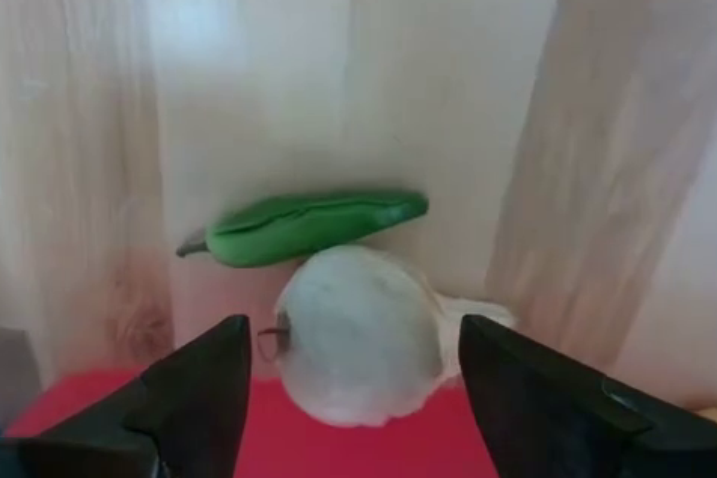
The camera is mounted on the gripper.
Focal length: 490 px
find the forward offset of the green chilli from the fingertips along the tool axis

1.4 centimeters

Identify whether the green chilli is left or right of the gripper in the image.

left

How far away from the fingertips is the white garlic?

0.4 centimeters

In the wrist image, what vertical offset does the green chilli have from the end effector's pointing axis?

2.3 centimeters up

